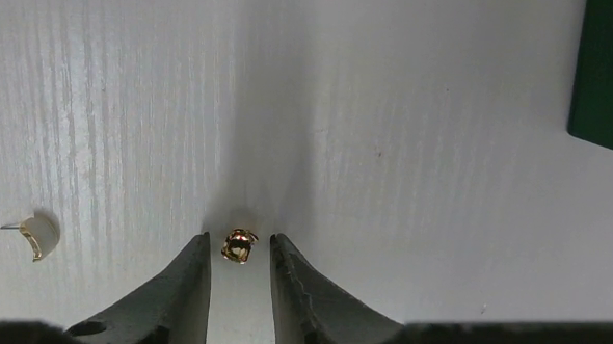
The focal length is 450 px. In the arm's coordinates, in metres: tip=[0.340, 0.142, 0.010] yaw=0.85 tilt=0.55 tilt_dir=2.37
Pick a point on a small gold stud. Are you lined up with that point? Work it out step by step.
Small gold stud: at (238, 244)
Going straight down, the gripper lands at: (239, 242)
Offset right in the picture ≈ 0.000 m
Offset up in the picture ≈ 0.000 m
Picture right, in the arm's axes = (cos(yaw), sin(yaw)) = (cos(0.85), sin(0.85)) = (0.660, 0.751)
Picture up, in the arm's axes = (-sin(yaw), cos(yaw)) = (-0.751, 0.660)
Move = offset right × picture right + offset up × picture up = 0.000 × (0.660, 0.751) + 0.000 × (-0.751, 0.660) = (0.000, 0.000) m
Goal = tip + move = (0.340, 0.142) + (0.000, 0.000) = (0.340, 0.142) m
Length of the move = √(0.000² + 0.000²) = 0.000 m
Lined up (within 0.02 m)? 0.000 < 0.02, so yes
